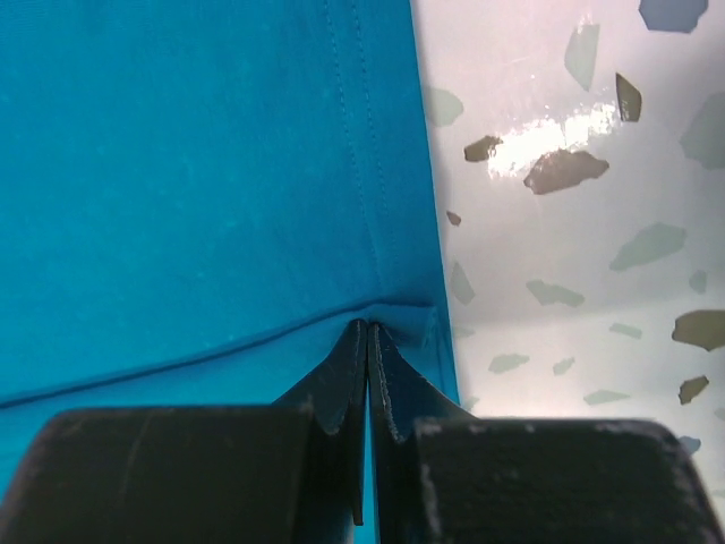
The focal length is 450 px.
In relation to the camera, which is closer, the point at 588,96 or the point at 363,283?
the point at 588,96

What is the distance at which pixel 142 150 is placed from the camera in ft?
0.451

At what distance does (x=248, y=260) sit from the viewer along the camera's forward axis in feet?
0.502

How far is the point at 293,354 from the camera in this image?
0.558ft

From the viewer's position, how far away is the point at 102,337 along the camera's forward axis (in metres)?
0.176

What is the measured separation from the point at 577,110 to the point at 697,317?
0.079 m

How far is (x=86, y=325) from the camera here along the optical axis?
0.570ft

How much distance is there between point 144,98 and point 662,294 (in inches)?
6.53

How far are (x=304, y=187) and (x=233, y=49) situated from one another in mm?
42

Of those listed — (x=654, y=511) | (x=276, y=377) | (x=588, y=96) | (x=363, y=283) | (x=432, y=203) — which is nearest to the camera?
(x=654, y=511)

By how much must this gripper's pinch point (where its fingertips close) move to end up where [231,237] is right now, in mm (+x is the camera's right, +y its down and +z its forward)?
(-46, -32, 0)

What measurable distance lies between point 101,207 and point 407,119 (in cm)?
10.6

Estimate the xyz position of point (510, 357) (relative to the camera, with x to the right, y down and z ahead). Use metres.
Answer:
(0.048, 0.027, 0.155)

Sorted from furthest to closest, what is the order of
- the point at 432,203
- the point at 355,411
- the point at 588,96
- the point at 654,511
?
1. the point at 432,203
2. the point at 588,96
3. the point at 355,411
4. the point at 654,511

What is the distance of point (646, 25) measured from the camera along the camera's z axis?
0.331ft

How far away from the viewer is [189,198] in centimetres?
14.4

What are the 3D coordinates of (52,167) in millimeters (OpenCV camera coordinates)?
(-103, -36, 142)

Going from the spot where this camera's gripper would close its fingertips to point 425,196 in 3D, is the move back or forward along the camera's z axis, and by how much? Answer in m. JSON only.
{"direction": "back", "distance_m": 0.019}

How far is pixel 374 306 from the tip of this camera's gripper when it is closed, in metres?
0.010

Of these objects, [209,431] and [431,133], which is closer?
[209,431]

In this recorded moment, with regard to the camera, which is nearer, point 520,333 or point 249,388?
point 520,333

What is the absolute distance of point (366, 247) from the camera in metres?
0.145

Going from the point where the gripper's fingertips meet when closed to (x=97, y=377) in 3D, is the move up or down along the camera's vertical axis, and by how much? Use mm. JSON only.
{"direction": "down", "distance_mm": 25}

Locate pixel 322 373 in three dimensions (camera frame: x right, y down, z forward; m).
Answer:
(-0.011, 0.021, 0.098)

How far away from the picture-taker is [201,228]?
149 mm

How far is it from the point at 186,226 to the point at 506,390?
0.127 meters

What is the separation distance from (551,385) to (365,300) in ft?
0.241
